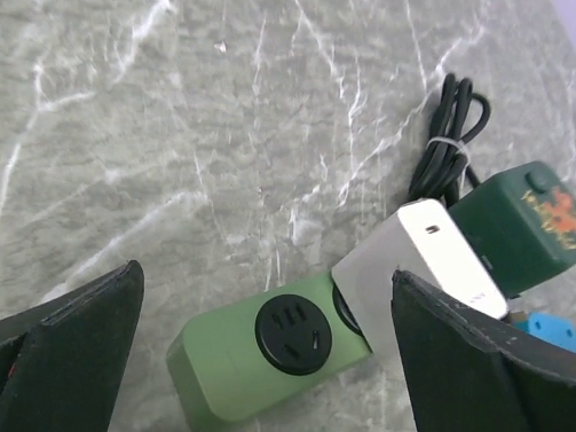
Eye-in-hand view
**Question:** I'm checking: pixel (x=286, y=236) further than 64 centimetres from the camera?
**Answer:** no

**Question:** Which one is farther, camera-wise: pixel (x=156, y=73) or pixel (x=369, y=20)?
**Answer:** pixel (x=369, y=20)

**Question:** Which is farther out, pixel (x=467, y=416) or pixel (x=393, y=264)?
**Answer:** pixel (x=393, y=264)

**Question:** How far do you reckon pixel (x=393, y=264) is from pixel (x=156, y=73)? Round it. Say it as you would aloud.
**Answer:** seventeen centimetres

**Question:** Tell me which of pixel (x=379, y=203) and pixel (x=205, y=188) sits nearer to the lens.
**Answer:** pixel (x=205, y=188)

